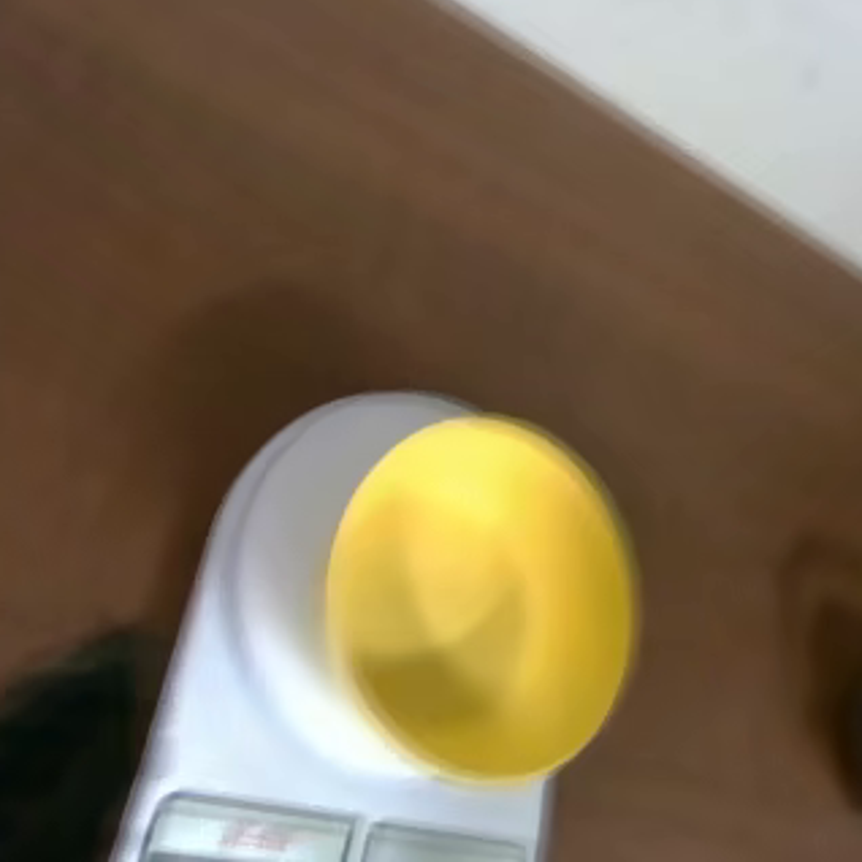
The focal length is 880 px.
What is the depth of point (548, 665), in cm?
33.0
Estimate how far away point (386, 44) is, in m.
0.469
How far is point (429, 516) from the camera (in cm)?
33.6
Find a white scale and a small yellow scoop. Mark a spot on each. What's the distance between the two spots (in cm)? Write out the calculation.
White scale: pixel (264, 790), depth ~ 28.9 cm
Small yellow scoop: pixel (481, 578), depth ~ 34.2 cm
Difference in the image plane ~ 9.0 cm
Depth difference = 34.2 - 28.9 = 5.3 cm
Total distance = sqrt(difference in the image plane**2 + depth difference**2) = sqrt(9.0**2 + 5.3**2) = 10.4 cm
